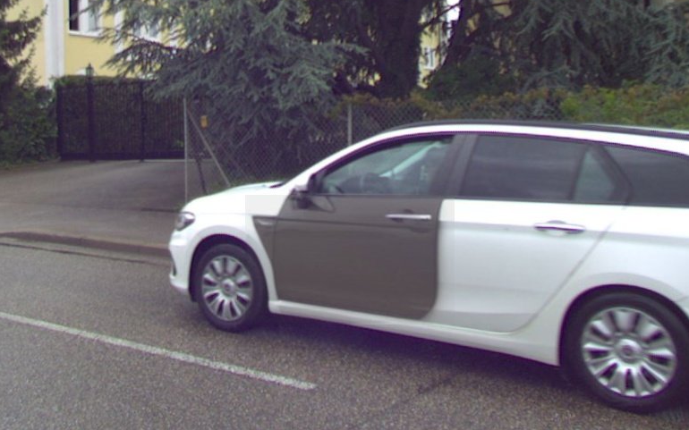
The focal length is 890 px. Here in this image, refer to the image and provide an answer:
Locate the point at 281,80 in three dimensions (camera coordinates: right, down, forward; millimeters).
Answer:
(-834, -1734, 11814)

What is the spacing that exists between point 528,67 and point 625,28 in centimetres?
145

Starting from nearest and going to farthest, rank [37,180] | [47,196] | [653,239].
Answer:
1. [653,239]
2. [47,196]
3. [37,180]

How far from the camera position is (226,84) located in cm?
1434

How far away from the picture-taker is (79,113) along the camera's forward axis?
72.1 ft

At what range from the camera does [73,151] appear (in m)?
22.0

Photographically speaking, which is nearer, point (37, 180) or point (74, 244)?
point (74, 244)

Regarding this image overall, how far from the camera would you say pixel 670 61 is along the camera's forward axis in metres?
12.6

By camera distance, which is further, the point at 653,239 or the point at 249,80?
the point at 249,80

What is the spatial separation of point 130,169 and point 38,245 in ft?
28.7

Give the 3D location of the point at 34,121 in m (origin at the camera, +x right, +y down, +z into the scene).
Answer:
(-7.49, -2.14, 20.72)

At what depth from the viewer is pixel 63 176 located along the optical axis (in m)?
18.3

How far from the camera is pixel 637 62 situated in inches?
519

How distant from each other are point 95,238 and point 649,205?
740 cm

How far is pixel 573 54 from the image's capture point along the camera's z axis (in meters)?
15.7

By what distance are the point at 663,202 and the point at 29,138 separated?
1815 cm

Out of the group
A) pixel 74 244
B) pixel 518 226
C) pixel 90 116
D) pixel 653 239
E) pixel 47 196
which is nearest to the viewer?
pixel 653 239

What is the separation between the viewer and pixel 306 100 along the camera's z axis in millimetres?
11390

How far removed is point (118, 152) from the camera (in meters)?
23.3

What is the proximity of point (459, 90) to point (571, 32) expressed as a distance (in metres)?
1.75

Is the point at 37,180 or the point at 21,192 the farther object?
the point at 37,180

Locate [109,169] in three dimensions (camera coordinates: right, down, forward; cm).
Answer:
(-529, -95, 1966)

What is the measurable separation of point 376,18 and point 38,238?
817 centimetres
